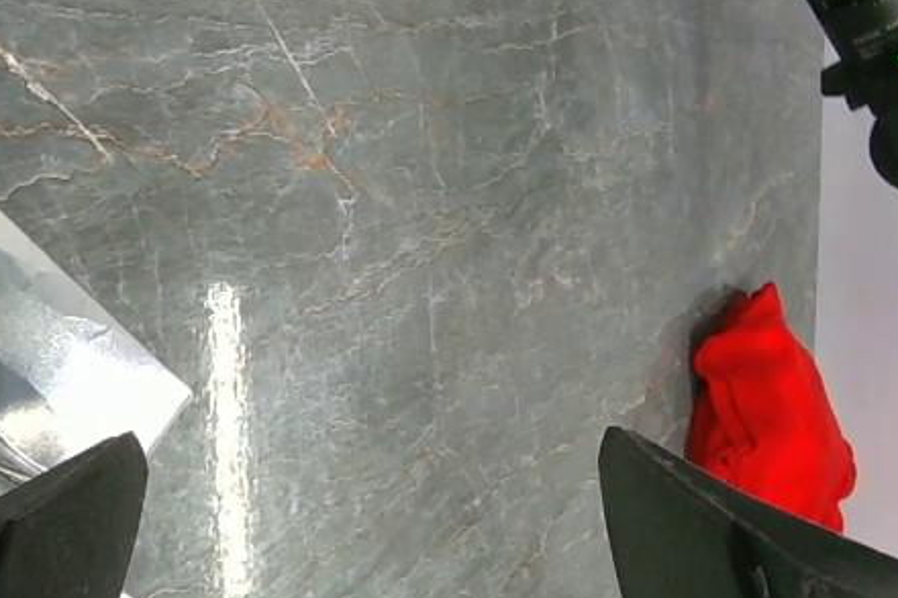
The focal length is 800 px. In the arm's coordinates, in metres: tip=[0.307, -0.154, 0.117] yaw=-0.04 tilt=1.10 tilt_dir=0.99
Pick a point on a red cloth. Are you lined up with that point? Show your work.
Red cloth: at (764, 429)
Going straight down, the gripper lands at: (183, 427)
Error right in the picture ≈ 0.432 m
Error up in the picture ≈ -0.037 m
Picture right, in the arm's axes = (cos(yaw), sin(yaw)) = (cos(-0.04), sin(-0.04)) = (0.999, -0.040)
Picture up, in the arm's axes = (-sin(yaw), cos(yaw)) = (0.040, 0.999)
Move = error right * picture right + error up * picture up = 0.432 * (0.999, -0.040) + (-0.037) * (0.040, 0.999) = (0.430, -0.054) m
Target = tip + move = (0.307, -0.154) + (0.430, -0.054) = (0.737, -0.208) m
Distance to move = sqrt(0.430^2 + (-0.054)^2) = 0.433 m
Lined up (within 0.02 m)? 0.433 >= 0.02, so no
